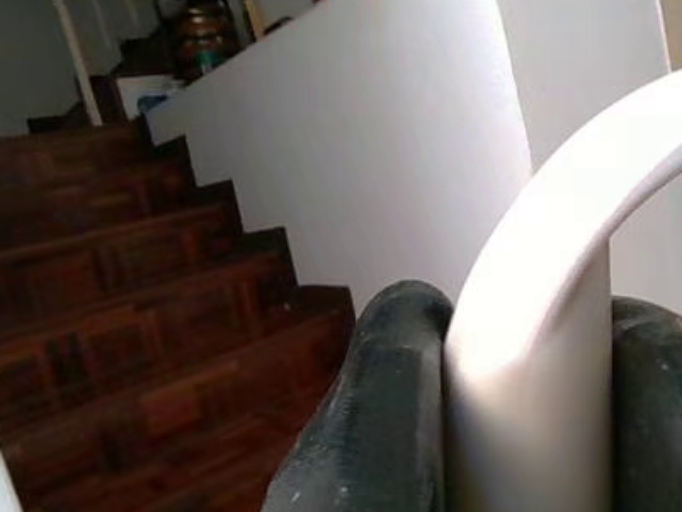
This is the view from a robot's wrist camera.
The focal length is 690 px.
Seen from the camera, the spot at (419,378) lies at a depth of 6.9 centimeters.
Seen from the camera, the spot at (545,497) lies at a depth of 7.1 centimeters.
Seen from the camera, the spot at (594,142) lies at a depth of 6.9 centimeters.
